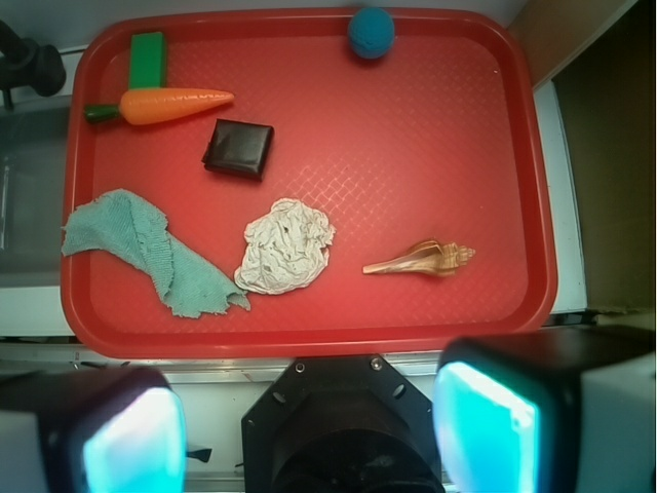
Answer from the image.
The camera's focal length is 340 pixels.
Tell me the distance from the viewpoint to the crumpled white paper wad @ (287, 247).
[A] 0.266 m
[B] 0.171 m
A
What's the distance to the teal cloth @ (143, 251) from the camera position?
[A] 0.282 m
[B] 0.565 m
A
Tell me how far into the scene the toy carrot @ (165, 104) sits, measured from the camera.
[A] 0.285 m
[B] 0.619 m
A
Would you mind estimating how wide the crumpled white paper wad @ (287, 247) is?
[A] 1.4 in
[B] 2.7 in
B
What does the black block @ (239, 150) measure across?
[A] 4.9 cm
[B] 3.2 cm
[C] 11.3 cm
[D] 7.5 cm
A
